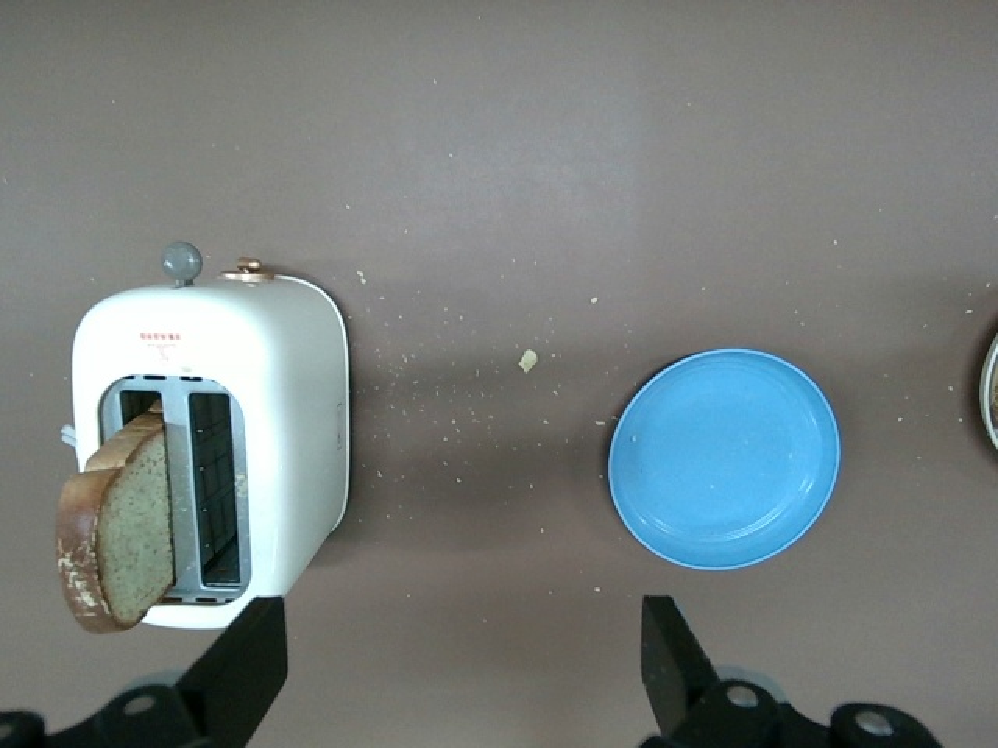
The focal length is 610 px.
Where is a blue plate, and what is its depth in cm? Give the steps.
Position in the image: (725, 444)
Opposite edges: (642, 541), (806, 377)
Size in the image = √((806 - 642)² + (541 - 377)²) = 232 px
True size ≈ 19.7 cm
Distance = focal length × true size / size in the image = 610 × 19.7 / 232 = 51.8 cm
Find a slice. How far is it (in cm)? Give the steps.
Position in the image: (113, 525)
Opposite edges: (108, 439), (119, 631)
Size in the image = √((119 - 108)² + (631 - 439)²) = 192 px
True size ≈ 10.5 cm
Distance = focal length × true size / size in the image = 610 × 10.5 / 192 = 33.4 cm
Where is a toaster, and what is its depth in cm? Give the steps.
Position in the image: (240, 354)
Opposite edges: (210, 282), (210, 627)
Size in the image = 627 - 282 = 345 px
True size ≈ 22.1 cm
Distance = focal length × true size / size in the image = 610 × 22.1 / 345 = 39.1 cm
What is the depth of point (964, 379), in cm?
52.4
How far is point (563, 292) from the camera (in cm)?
50.7
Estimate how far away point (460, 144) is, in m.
0.483
